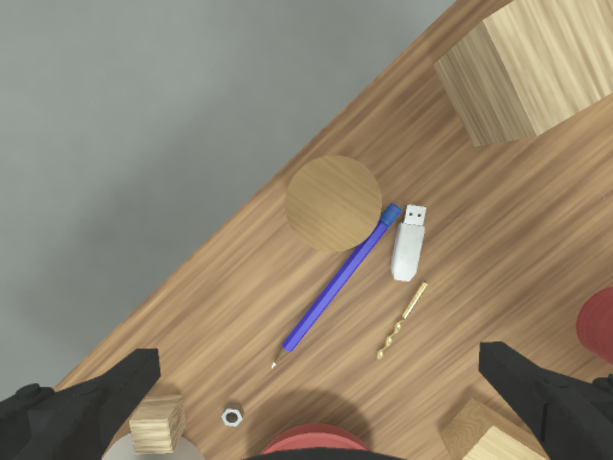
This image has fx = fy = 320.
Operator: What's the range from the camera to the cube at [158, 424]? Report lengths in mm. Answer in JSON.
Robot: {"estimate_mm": 198}
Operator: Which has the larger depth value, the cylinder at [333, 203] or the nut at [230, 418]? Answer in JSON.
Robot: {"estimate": "nut"}
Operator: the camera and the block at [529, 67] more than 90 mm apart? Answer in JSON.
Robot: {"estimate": true}
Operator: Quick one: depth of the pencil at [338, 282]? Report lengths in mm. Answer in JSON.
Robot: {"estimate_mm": 199}
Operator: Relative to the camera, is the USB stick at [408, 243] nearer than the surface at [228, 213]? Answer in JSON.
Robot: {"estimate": true}
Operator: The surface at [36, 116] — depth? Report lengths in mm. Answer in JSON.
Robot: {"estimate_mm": 1014}
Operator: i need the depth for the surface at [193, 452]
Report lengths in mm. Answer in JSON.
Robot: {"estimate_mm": 225}
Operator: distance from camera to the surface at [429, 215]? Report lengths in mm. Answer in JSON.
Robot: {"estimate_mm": 199}
